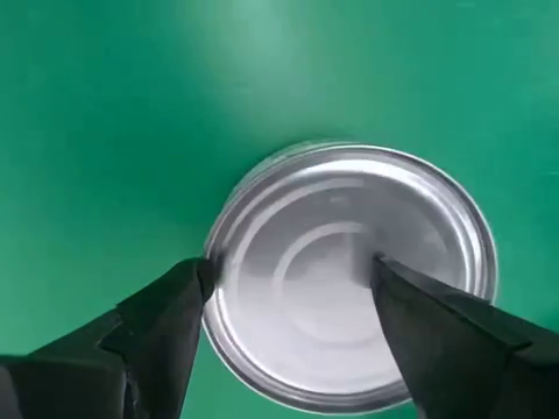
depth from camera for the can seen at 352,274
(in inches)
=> Around 4.7 in
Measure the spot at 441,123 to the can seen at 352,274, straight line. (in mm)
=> Around 63 mm
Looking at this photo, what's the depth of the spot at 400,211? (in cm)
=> Around 11.6 cm
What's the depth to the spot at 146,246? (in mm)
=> Around 126 mm
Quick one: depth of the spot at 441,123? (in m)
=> Around 0.136 m
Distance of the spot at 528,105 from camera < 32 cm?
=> Yes
